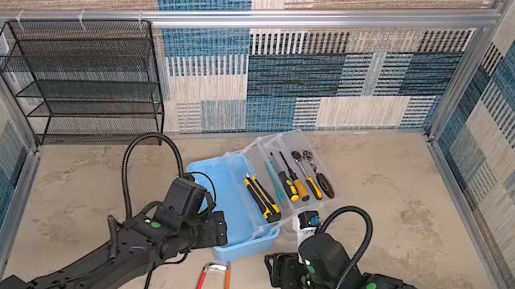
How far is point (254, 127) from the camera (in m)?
1.264
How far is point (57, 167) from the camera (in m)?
1.166
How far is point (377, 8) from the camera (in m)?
0.972
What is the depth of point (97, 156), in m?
1.192
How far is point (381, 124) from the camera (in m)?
1.265
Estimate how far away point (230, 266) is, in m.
0.962
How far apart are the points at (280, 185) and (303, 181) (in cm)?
5.8
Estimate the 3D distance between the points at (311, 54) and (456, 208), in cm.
54.0
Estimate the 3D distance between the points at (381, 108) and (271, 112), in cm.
31.8
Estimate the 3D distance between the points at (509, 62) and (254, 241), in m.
0.704
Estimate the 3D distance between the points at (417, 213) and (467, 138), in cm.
25.6
